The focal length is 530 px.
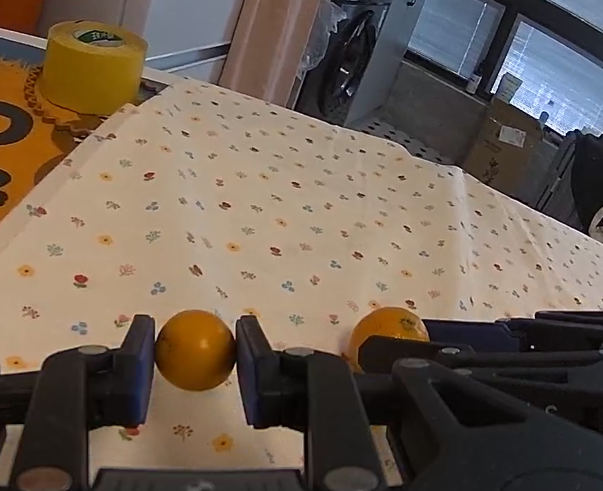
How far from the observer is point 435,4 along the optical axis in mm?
2608

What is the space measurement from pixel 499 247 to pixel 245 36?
0.881 metres

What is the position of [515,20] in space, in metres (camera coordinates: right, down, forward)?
(1.191, -1.143, 2.446)

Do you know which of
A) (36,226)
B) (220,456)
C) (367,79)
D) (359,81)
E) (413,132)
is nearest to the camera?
(220,456)

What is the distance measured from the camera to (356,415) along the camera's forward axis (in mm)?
82

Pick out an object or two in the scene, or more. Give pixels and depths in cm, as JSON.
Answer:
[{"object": "small smooth round orange fruit", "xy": [193, 349], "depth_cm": 13.2}]

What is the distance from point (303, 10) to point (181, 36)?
0.369 meters

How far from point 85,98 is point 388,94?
8.629 feet

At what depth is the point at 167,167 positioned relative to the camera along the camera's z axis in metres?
0.303

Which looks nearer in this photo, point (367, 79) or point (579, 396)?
point (579, 396)

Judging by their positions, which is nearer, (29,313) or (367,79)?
(29,313)

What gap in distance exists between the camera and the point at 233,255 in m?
0.289

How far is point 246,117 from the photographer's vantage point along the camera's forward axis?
1.457 ft

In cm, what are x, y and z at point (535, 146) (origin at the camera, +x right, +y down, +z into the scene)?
(115.4, -44.4, 233.5)

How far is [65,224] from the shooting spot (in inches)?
9.66

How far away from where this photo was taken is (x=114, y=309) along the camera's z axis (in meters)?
0.223

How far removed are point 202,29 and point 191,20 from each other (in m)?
0.057

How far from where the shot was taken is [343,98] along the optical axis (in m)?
2.018
